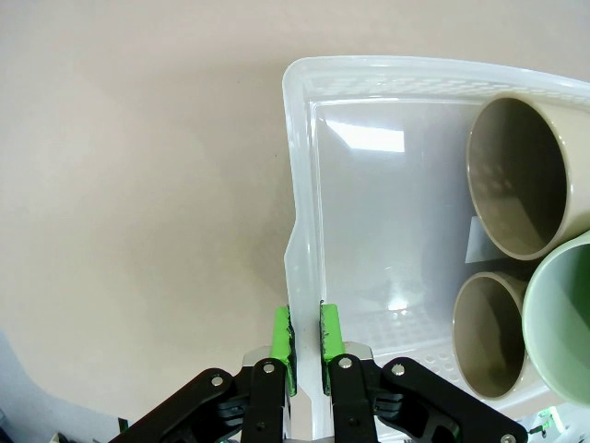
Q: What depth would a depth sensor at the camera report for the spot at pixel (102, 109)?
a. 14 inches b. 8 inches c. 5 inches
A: b. 8 inches
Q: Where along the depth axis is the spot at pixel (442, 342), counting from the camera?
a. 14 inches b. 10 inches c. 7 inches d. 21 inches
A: b. 10 inches
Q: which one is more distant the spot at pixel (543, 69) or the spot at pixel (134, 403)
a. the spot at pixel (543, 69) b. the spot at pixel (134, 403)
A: b. the spot at pixel (134, 403)
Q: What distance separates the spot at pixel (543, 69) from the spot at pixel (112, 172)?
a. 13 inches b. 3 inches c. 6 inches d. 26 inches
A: a. 13 inches
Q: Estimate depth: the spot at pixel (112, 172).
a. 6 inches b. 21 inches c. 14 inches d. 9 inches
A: d. 9 inches
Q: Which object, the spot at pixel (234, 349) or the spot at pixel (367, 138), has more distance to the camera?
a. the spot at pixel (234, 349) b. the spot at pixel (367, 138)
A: a. the spot at pixel (234, 349)
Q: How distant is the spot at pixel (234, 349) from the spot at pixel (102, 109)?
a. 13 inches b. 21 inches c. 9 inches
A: c. 9 inches
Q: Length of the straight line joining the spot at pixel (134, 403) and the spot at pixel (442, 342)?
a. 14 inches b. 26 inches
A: a. 14 inches
